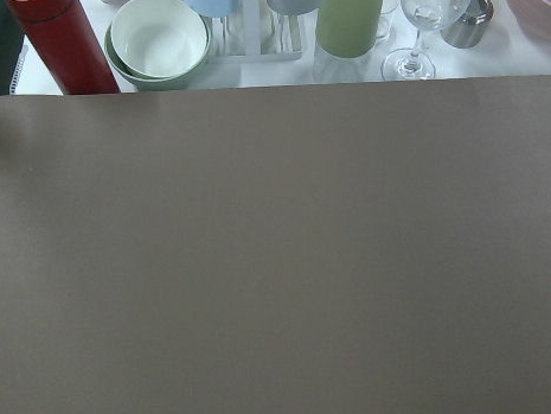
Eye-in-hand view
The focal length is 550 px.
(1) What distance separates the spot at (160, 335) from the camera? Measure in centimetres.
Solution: 49.3cm
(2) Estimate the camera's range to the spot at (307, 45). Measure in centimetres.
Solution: 73.3cm
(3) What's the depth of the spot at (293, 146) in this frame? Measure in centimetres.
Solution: 56.9cm
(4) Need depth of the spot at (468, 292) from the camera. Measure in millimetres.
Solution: 507mm
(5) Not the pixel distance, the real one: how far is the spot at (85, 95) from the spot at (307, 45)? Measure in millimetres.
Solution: 295mm
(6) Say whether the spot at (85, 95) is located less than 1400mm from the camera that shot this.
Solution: Yes
